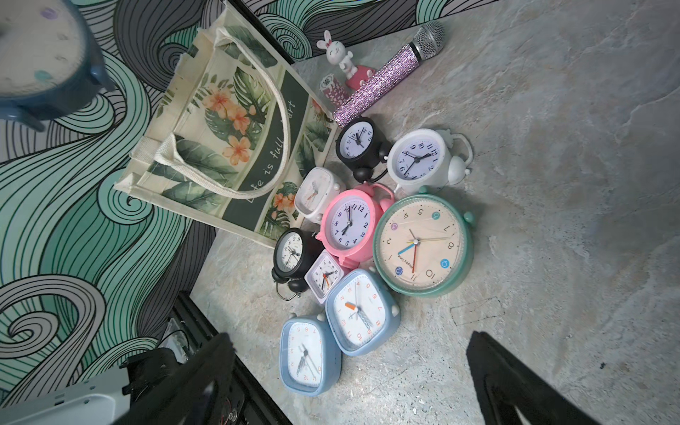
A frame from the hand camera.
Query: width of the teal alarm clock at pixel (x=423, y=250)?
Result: 12.7 centimetres
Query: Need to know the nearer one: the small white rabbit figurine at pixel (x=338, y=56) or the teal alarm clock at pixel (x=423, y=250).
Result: the teal alarm clock
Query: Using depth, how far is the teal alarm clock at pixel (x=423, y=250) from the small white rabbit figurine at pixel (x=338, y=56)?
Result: 41.1 centimetres
